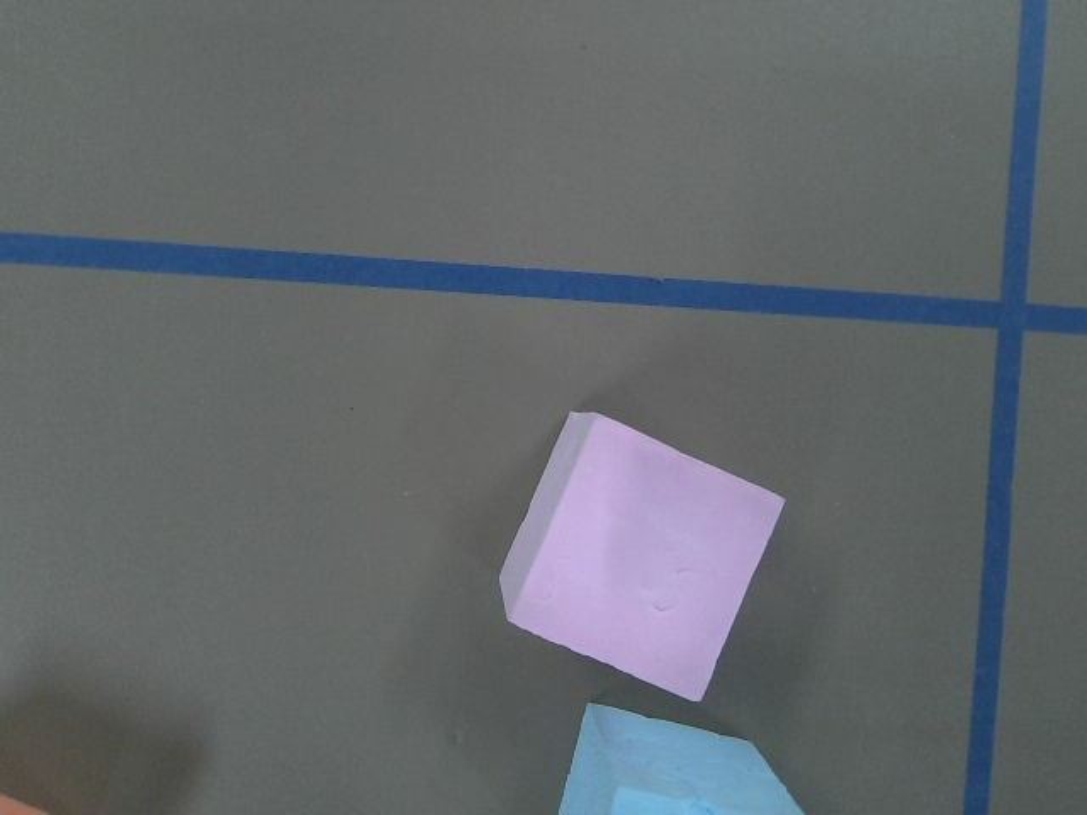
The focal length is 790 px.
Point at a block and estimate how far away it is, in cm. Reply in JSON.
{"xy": [639, 542], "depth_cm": 22.0}
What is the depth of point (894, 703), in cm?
28.9
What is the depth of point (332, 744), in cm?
27.1
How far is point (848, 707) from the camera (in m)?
0.288
